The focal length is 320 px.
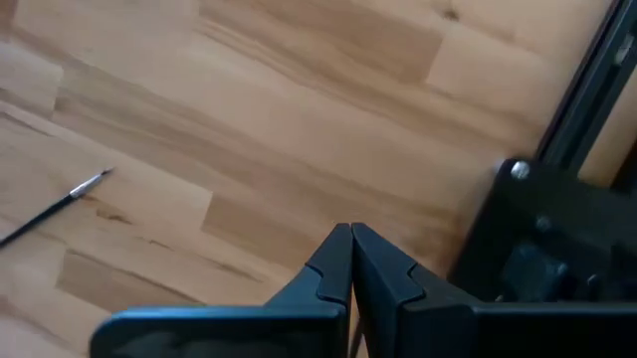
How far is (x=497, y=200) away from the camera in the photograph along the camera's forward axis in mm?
211

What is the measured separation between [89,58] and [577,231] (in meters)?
0.355

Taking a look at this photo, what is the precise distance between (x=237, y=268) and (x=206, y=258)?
0.086 ft

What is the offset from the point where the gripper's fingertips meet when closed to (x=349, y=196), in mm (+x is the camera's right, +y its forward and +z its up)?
(7, 127, 6)

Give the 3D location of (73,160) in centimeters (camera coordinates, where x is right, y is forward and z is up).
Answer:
(-20.2, 25.6, 1.5)

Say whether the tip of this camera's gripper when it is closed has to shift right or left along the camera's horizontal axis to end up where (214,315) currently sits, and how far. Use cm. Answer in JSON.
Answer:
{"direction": "left", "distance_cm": 2.2}

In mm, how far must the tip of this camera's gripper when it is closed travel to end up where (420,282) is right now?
45

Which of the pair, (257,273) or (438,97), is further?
(257,273)

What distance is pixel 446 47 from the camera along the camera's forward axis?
21.7 cm

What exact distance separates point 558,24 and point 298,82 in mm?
176

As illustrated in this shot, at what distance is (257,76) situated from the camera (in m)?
0.233

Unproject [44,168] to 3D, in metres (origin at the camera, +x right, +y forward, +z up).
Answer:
(-0.228, 0.259, 0.008)

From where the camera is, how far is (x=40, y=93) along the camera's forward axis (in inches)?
9.93

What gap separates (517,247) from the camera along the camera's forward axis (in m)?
0.197

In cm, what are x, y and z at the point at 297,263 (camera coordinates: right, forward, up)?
(-2.1, 24.6, -6.4)

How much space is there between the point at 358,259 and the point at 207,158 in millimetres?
190

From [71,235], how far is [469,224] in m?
0.315

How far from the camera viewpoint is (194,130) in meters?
0.242

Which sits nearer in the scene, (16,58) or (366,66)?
(366,66)

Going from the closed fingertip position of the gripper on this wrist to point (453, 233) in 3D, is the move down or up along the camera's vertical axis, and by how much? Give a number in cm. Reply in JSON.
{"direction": "down", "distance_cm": 2.1}

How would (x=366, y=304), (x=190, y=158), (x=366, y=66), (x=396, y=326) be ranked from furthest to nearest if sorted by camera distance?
1. (x=190, y=158)
2. (x=366, y=66)
3. (x=366, y=304)
4. (x=396, y=326)

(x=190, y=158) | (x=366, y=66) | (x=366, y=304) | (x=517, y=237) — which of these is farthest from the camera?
(x=190, y=158)

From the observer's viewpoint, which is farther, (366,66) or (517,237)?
(366,66)

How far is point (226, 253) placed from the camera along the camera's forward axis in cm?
25.1

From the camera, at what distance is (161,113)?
0.244 meters

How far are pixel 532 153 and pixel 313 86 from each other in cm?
15.9

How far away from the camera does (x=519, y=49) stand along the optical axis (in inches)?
8.37
